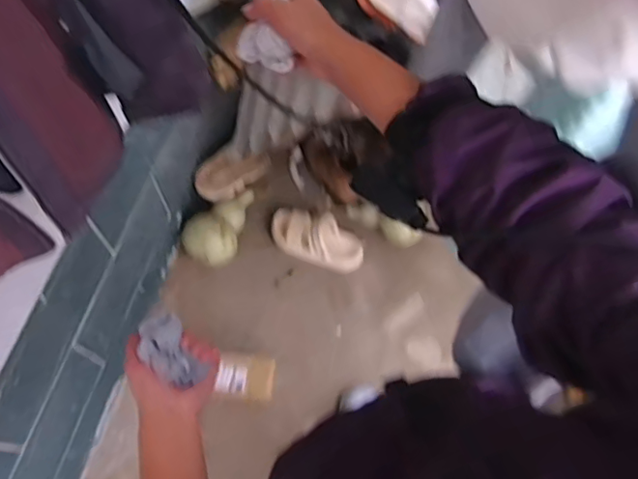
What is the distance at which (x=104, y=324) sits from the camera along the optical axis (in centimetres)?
117.6

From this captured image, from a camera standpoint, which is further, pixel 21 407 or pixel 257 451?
pixel 257 451

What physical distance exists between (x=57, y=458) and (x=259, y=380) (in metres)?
0.451

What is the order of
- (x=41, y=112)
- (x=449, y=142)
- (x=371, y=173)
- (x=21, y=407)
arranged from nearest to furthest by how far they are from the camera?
(x=449, y=142)
(x=371, y=173)
(x=41, y=112)
(x=21, y=407)

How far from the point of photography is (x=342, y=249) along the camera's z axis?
4.949ft

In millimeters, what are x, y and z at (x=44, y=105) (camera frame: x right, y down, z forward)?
(-253, -124, 515)

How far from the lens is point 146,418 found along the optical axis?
0.496 metres

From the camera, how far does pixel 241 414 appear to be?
4.591 feet

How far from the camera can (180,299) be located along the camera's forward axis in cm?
145.1

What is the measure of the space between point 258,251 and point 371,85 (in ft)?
3.536

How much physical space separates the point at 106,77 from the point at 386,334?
1059mm

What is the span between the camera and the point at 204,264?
146.9 centimetres

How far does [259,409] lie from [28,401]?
0.591 m

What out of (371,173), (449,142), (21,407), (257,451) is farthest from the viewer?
(257,451)

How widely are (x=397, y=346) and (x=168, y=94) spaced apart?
101.1cm

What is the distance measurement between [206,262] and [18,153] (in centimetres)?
95.4

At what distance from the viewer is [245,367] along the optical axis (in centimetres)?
133.5

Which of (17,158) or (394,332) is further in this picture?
(394,332)

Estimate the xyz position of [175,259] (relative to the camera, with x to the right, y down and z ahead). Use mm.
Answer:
(-378, 52, 1464)

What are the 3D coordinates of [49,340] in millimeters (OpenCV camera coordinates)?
(-469, 176, 969)

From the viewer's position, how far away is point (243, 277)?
148.8 cm

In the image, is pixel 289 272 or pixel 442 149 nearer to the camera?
pixel 442 149

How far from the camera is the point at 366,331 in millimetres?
1479
